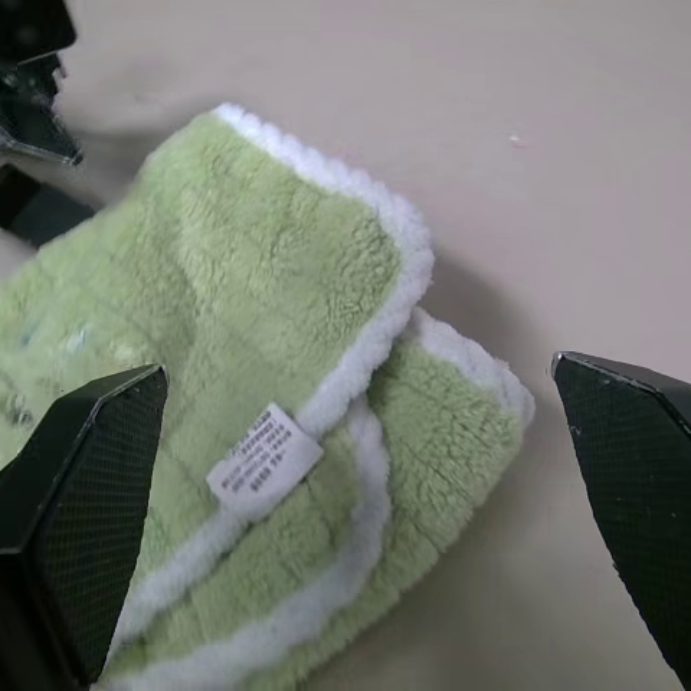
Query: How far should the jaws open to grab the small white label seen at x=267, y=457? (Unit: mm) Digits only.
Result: 18
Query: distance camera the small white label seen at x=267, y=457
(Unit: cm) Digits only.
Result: 14.5
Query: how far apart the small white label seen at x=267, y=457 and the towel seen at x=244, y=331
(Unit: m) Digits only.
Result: 0.040
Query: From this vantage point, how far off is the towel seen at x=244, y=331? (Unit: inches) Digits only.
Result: 6.6
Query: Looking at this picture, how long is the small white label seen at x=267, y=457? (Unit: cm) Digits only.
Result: 2.7
